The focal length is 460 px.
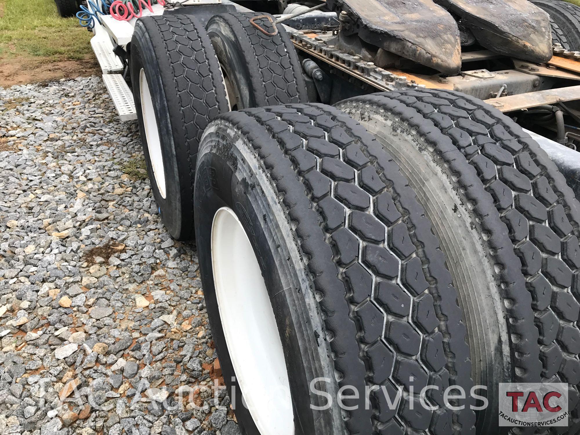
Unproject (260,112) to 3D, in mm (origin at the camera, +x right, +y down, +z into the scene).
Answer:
(-105, -368, 1624)

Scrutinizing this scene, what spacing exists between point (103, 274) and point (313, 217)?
2141 millimetres

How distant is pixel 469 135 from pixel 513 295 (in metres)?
0.55

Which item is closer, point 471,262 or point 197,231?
point 471,262

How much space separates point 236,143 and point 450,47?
5.19 feet

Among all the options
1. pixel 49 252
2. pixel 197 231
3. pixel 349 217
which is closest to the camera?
pixel 349 217

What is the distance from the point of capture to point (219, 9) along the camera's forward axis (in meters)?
3.92

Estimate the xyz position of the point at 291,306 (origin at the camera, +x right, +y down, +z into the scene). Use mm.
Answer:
(3, 234, 1213)

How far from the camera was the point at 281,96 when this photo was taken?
8.93 feet

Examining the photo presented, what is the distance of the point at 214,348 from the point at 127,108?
2378 millimetres

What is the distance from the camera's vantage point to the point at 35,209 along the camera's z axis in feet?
11.7

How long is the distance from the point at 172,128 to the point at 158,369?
4.22 ft

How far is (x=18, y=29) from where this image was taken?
326 inches

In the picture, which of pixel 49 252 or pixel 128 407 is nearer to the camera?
pixel 128 407

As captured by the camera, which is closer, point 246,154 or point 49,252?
point 246,154

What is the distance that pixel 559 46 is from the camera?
299 cm

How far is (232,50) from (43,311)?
190 cm

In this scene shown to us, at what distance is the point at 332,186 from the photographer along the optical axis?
1284 millimetres

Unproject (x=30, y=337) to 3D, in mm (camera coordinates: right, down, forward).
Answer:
(-1394, 644, 2479)

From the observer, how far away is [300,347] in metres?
1.20

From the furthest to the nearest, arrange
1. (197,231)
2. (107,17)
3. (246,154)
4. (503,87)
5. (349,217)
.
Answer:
(107,17) → (503,87) → (197,231) → (246,154) → (349,217)

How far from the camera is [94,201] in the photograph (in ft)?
12.0

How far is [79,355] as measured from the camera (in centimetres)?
237
